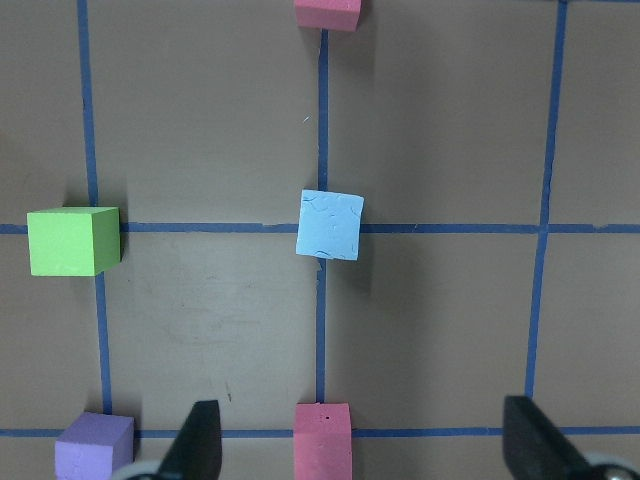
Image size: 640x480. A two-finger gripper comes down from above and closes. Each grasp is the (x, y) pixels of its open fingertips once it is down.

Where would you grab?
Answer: [[66, 200], [76, 278]]

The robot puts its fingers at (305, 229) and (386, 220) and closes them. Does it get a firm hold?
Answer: No

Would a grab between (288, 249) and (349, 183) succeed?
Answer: Yes

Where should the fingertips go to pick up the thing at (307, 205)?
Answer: [[289, 218], [367, 226]]

